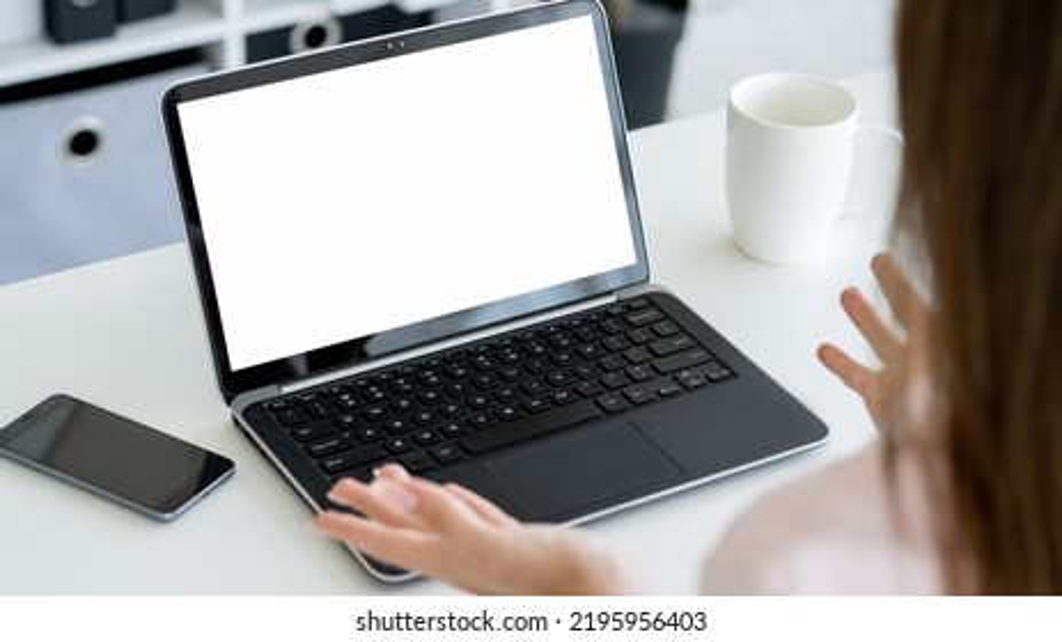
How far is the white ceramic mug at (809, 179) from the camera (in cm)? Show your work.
Opposite edges: (794, 71), (794, 264)
Physical size: about 12.8 cm
Size in the image = 264 - 71 = 193 px
Focal length: about 2870 px
Distance = focal length * physical size / size in the image = 2870 * 12.8 / 193 = 190.3 cm
